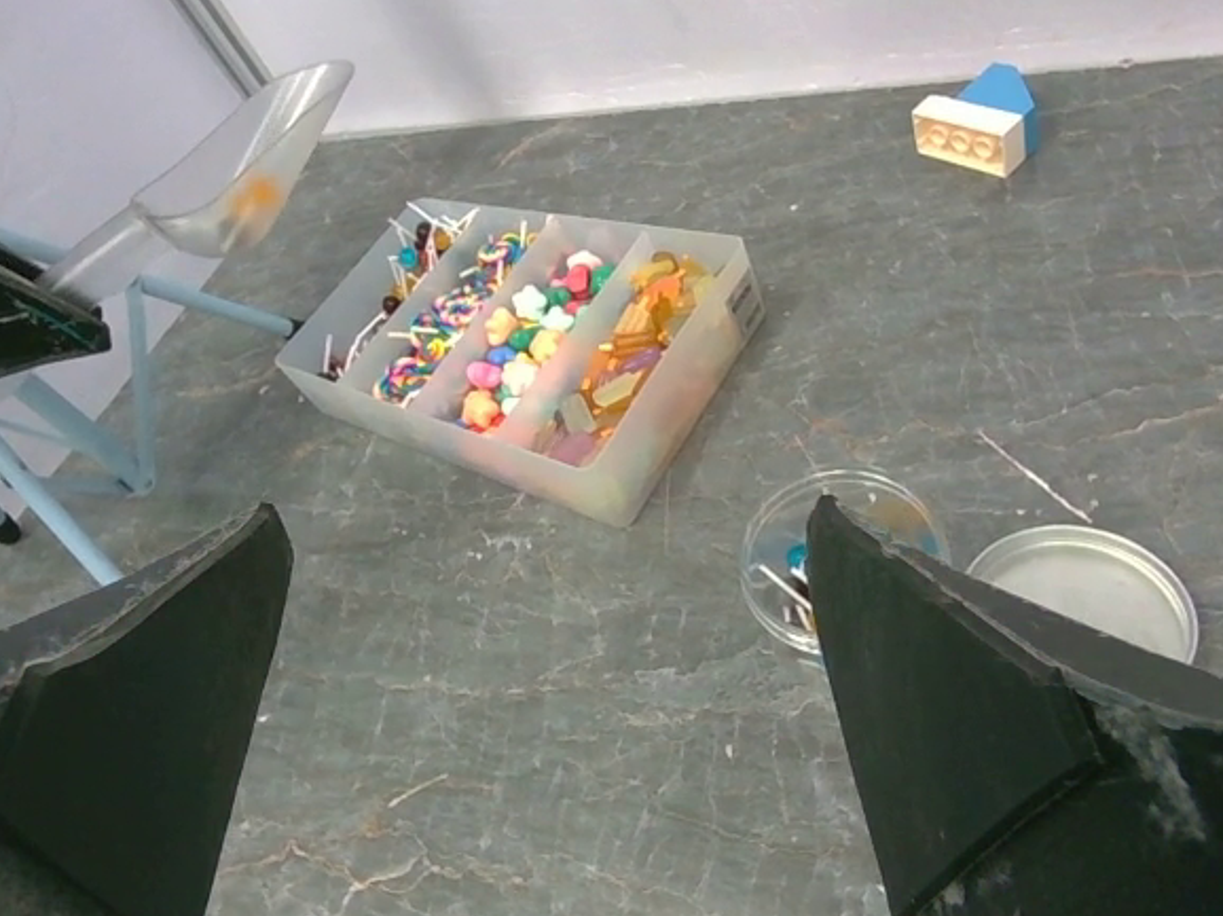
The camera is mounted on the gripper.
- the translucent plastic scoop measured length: 14.5 cm
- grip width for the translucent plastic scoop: 5.0 cm
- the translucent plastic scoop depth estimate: 40.6 cm
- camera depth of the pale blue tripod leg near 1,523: 71.9 cm
